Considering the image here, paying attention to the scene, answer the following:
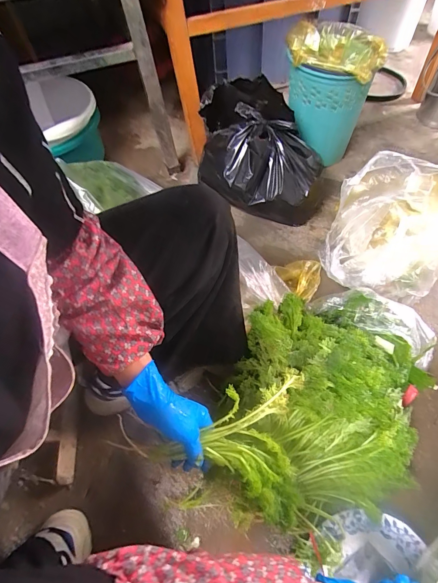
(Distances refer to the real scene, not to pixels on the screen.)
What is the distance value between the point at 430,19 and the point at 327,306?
1.47 meters

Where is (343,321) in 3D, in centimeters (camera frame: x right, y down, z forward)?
(26.0, 6.4, 65.3)

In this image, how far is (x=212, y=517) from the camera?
588mm

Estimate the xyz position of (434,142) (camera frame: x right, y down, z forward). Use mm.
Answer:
(737, -509, 1072)

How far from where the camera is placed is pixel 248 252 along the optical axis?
771mm

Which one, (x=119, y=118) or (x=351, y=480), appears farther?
(x=119, y=118)

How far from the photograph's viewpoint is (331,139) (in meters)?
1.03

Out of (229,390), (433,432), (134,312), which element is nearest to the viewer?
(134,312)

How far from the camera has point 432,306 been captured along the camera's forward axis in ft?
2.52

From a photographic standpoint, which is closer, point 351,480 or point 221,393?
point 351,480

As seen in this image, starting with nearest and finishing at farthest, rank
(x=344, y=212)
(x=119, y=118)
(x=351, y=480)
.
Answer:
(x=351, y=480) < (x=344, y=212) < (x=119, y=118)

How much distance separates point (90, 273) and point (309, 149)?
73.6 cm

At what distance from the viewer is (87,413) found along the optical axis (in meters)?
0.71

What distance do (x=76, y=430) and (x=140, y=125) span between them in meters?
1.05

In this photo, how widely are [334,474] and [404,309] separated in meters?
0.38

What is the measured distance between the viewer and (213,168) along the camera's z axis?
3.144 feet

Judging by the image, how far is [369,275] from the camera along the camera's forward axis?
0.68m

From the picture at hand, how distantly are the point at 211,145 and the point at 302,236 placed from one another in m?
0.37

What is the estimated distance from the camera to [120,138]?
129.8 centimetres

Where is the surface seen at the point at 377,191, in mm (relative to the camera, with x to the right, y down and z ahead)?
(368, -230, 732)

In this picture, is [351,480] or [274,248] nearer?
[351,480]

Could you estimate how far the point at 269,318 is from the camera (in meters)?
0.62

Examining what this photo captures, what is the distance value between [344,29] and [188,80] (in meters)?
0.44
